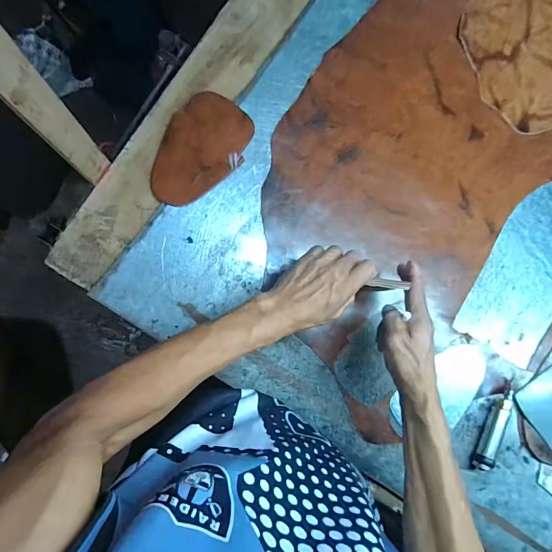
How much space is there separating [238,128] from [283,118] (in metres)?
0.068

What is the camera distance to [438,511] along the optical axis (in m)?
0.368

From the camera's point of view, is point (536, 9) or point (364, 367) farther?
point (536, 9)

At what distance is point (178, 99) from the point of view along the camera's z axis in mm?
520

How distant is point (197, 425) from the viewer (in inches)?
14.96

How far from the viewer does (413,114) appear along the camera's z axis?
581 millimetres

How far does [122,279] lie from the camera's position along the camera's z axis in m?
0.473

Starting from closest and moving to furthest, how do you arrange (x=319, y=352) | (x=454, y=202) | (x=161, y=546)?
(x=161, y=546), (x=319, y=352), (x=454, y=202)

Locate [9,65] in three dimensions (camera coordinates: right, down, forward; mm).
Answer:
(-211, -164, 288)

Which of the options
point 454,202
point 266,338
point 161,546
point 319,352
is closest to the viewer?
point 161,546

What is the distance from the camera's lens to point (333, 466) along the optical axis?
14.33 inches

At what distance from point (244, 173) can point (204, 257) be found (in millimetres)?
131

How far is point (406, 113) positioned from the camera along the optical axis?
578 mm

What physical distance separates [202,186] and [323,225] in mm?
180

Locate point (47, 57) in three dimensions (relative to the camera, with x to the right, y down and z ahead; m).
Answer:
(-0.732, -0.690, 1.173)

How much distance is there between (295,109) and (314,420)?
1.457 ft

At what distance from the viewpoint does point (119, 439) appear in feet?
1.051

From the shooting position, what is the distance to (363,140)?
562 mm

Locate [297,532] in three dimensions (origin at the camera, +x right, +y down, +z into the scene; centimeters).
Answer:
(1.5, 18.9, 25.8)

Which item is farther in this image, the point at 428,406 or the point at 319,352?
the point at 319,352

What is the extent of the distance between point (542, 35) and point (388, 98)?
0.258 meters

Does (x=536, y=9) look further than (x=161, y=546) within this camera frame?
Yes

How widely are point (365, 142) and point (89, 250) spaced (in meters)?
0.422
